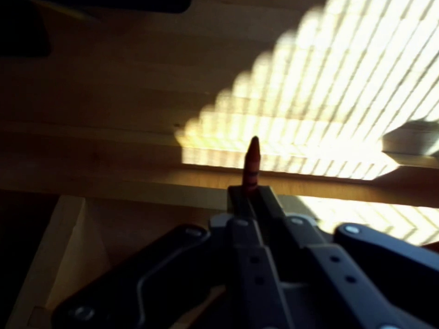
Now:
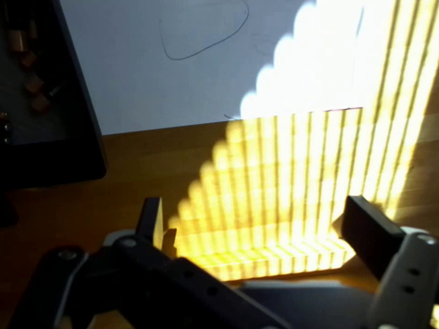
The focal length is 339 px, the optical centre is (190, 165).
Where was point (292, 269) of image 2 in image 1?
[326, 172]
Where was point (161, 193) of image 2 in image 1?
[223, 59]
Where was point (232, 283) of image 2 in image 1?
[260, 173]
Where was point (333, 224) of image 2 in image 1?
[384, 136]
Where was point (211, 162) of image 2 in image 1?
[294, 33]
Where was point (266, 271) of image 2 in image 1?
[299, 169]
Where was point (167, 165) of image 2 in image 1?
[244, 23]
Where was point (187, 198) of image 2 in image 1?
[248, 72]
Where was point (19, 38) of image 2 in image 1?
out of view
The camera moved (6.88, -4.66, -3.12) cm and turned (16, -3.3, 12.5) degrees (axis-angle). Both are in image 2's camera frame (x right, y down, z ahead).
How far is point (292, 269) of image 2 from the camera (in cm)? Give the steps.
Same point in image 1: (326, 172)
Lens distortion: small
Corrected for the turn = (326, 172) rotated by (-16, 3.3, -12.5) degrees = (363, 236)
Shift in x = 363 - 292 = 71 px
Pixels from centre = 363 - 190 = 173 px
Depth = (focal length * move right - pixels from centre * move ahead) / shift = (339 * 6.88 - 173 * (-3.12)) / 71 = (2332.32 - (-539.76)) / 71 = 2872.08 / 71 = 40.5 cm
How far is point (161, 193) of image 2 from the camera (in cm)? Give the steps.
Same point in image 1: (223, 59)
Lens distortion: small
Corrected for the turn = (223, 59) rotated by (-16, 3.3, -12.5) degrees = (228, 150)
Shift in x = 228 - 161 = 67 px
Pixels from centre = 228 - 190 = 38 px
Depth = (focal length * move right - pixels from centre * move ahead) / shift = (339 * 6.88 - 38 * (-3.12)) / 67 = (2332.32 - (-118.56)) / 67 = 2450.88 / 67 = 36.6 cm
